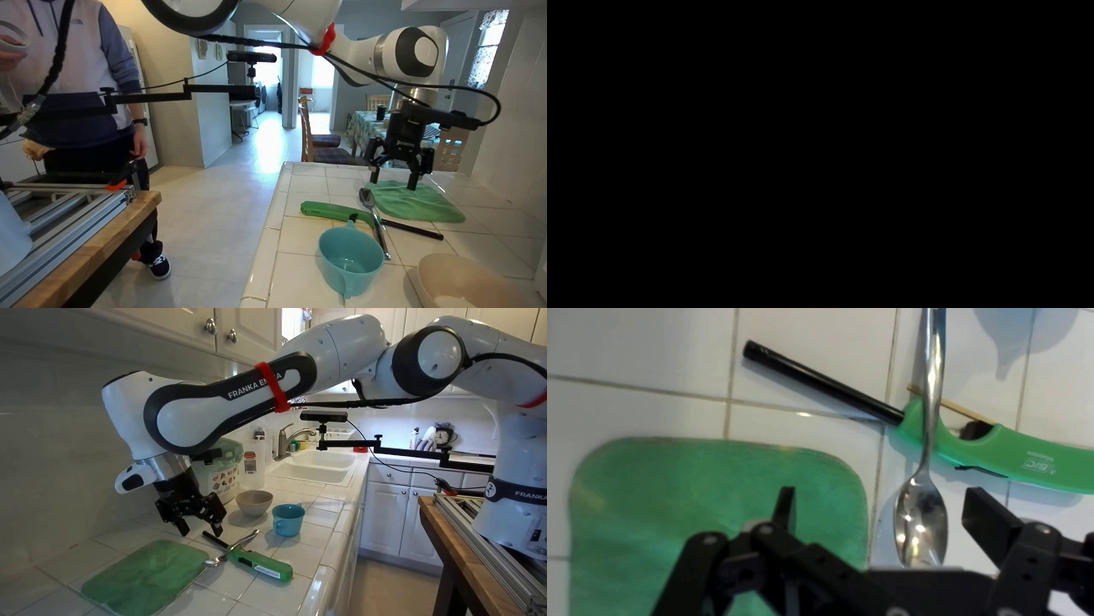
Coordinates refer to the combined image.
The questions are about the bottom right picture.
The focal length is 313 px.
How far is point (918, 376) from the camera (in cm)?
23.4
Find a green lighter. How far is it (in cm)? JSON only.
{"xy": [1008, 453], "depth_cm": 22.9}
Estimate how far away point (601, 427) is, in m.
0.199
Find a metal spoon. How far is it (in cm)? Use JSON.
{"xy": [921, 517], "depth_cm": 22.6}
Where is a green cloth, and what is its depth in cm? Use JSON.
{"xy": [696, 491], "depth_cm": 20.9}
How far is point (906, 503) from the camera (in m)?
0.228
